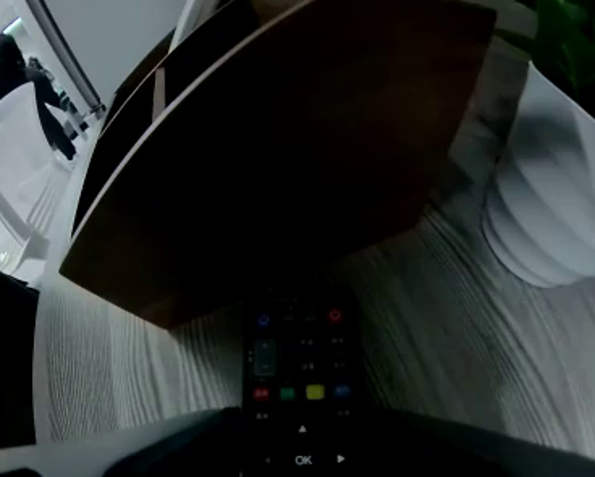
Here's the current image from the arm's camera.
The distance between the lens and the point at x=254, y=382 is 9 cm.
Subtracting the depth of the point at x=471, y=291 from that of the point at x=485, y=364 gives -2 cm.
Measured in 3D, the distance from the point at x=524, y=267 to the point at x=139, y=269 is 18 cm.
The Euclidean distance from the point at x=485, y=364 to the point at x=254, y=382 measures 11 cm.
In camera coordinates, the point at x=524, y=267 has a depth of 10 cm.
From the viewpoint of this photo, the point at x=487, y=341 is 9 cm away.
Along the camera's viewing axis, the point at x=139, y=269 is 9 cm out.
